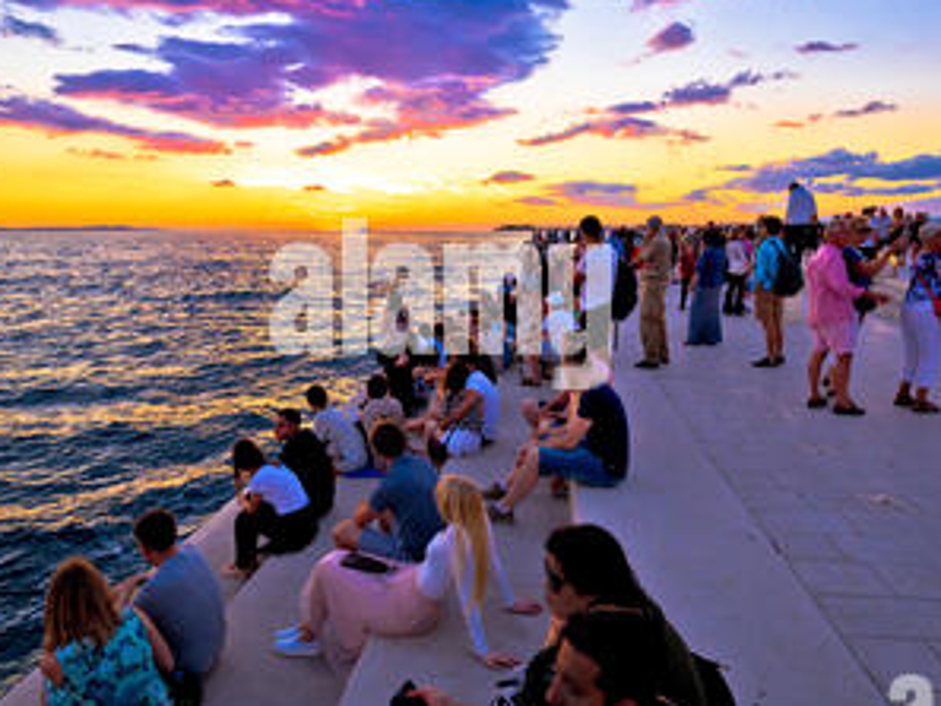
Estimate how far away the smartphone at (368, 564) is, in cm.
416.4
